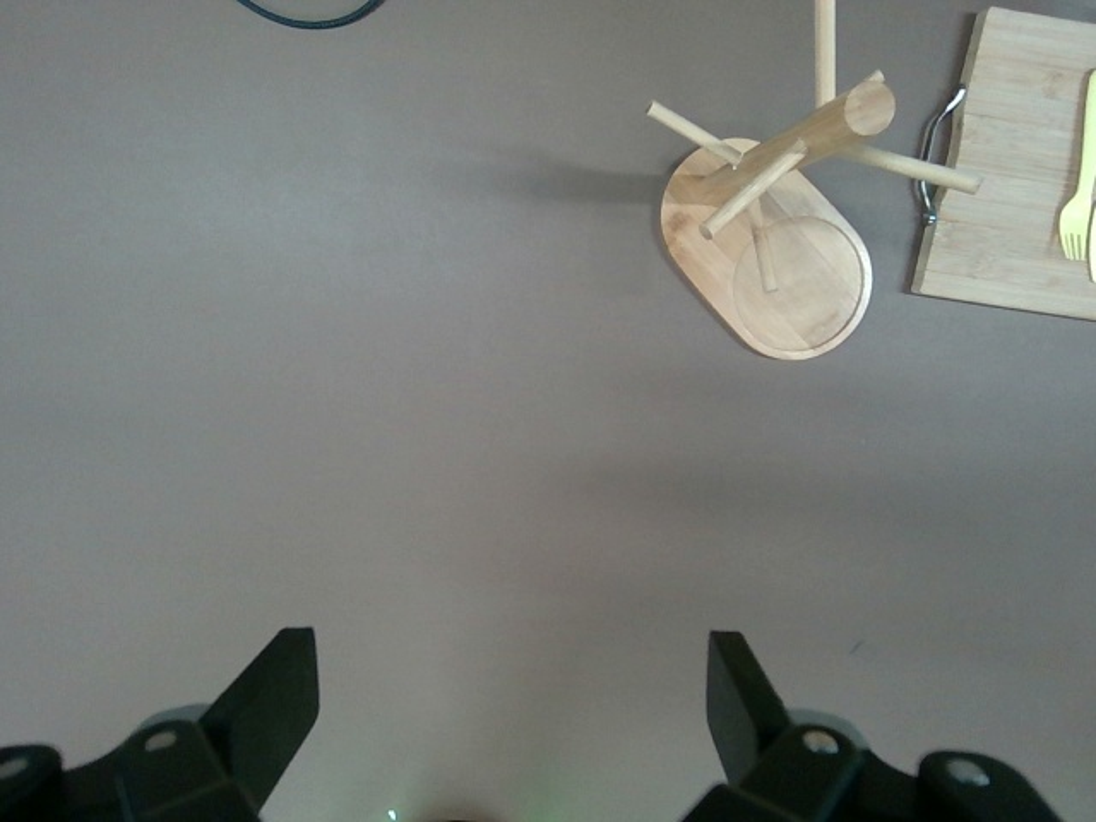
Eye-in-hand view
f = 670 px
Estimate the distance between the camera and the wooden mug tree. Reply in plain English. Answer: About 57.9 centimetres from the camera.
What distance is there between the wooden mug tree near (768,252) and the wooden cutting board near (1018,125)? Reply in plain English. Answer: Estimated: 24.0 centimetres.
